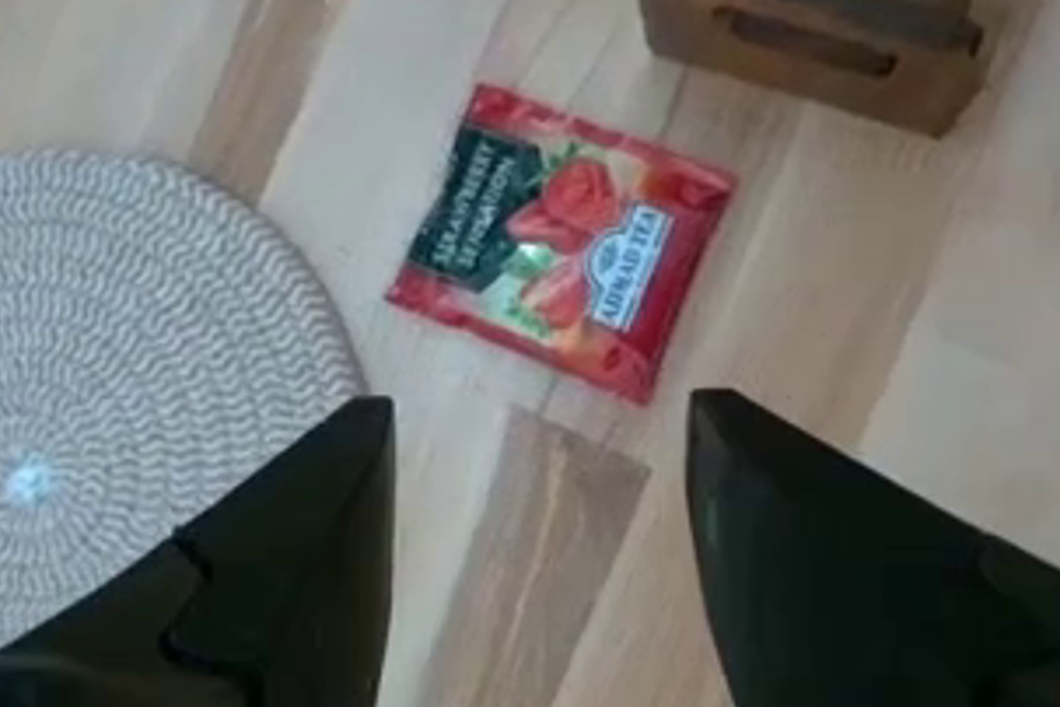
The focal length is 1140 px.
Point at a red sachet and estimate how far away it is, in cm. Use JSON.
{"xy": [557, 246], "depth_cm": 30.1}
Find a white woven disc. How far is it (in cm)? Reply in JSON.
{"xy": [68, 348], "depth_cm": 32.7}
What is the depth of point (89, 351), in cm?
32.6
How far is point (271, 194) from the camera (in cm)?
32.7
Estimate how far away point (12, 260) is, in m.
0.335
